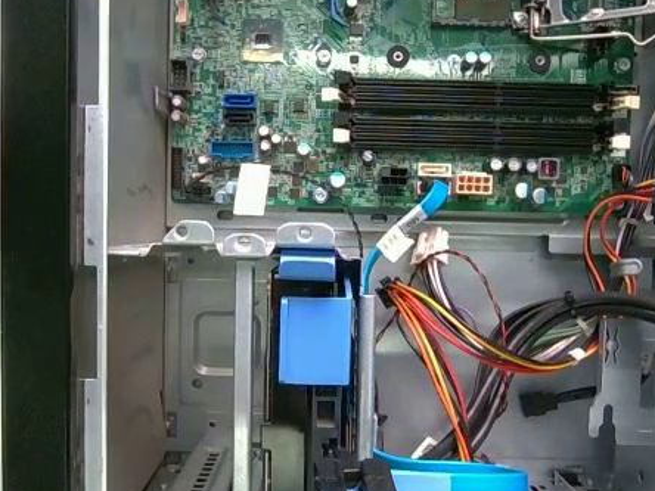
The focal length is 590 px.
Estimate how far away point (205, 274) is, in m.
0.326
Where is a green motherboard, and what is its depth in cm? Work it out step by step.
Position in the image: (350, 43)
Edges: (173, 55), (633, 55)
Size in pixels = 633 - 173 = 460 px
Physical size ≈ 24.1 cm
Distance from the camera = focal length × physical size / size in pixels = 590 × 24.1 / 460 = 30.9 cm
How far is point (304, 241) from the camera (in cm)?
17.0
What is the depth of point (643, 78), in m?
0.314
